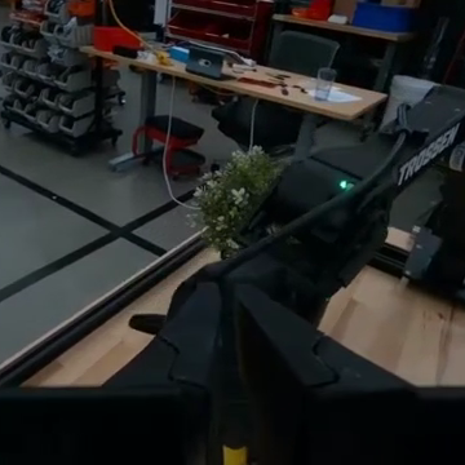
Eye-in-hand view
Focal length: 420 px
Is the gripper to the left of the plant at [234, 187] in the image? (yes/no)
Yes.
How far does the TCP still need to travel forward to reach the level of the plant at [234, 187], in centimetres? Leave out the unit.
43
